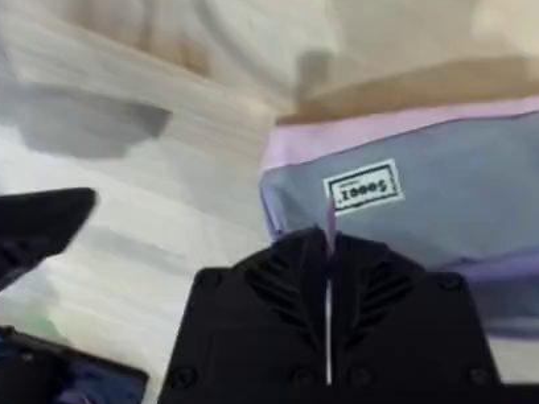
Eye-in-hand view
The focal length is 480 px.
### I'm about to grab the small white label at column 363, row 188. How wide is it?
about 2.1cm

### How far from the camera would you say the small white label at column 363, row 188 is?
about 24.1cm

### Can u tell how long the small white label at column 363, row 188 is
about 3.6cm

